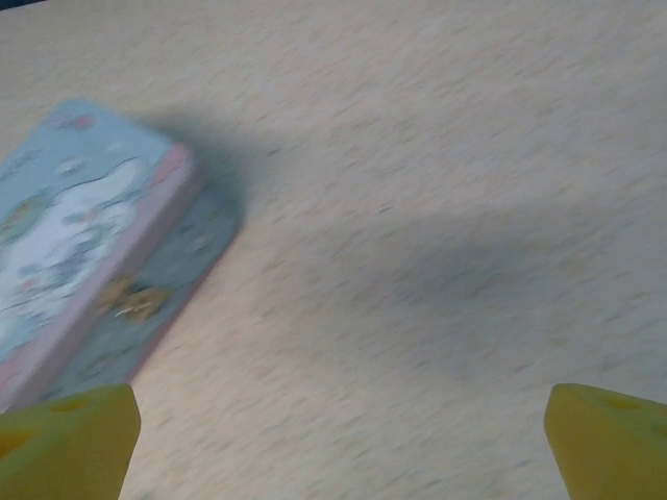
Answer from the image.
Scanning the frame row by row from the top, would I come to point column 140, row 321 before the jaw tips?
Yes.
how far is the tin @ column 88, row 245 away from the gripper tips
Around 0.182 m, I'd say.
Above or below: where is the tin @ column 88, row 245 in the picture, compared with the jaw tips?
The tin @ column 88, row 245 appears above the jaw tips in the picture.
